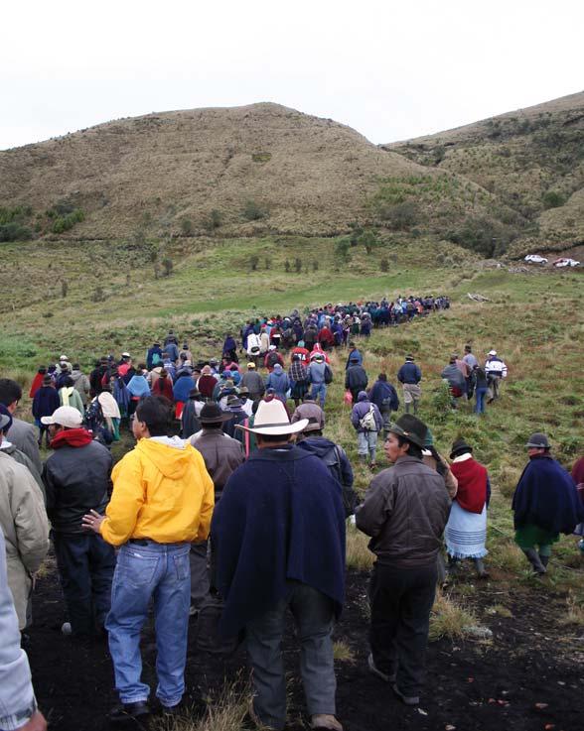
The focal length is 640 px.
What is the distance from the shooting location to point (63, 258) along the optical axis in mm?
62688

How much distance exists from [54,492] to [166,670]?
5.90 feet

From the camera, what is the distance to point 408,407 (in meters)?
17.0

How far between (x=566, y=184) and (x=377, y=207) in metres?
26.3

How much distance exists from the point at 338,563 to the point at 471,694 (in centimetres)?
180

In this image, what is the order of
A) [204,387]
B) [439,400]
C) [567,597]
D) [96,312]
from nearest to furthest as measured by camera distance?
[567,597], [204,387], [439,400], [96,312]

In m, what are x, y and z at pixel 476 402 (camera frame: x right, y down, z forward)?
(5.06, 1.01, 17.52)

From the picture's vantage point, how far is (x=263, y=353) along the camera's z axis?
71.1ft

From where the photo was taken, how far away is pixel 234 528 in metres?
4.02

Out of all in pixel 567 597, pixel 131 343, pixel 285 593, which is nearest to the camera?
pixel 285 593

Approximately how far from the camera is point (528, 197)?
79.3 metres

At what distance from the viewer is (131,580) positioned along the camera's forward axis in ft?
13.7

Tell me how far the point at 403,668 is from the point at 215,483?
2.50 metres

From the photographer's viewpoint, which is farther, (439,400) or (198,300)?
(198,300)

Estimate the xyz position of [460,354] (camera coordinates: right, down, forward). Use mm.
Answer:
(6511, -423, 24672)

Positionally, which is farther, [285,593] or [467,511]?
[467,511]

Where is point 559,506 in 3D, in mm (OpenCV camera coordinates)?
(3070, 1617, 7316)

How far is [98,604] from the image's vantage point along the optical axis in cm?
554

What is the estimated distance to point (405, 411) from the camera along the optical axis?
1703 centimetres

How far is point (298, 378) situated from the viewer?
15.8m

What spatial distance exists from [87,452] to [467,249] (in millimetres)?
59575

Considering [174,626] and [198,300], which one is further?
[198,300]

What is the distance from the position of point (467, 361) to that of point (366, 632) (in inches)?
519
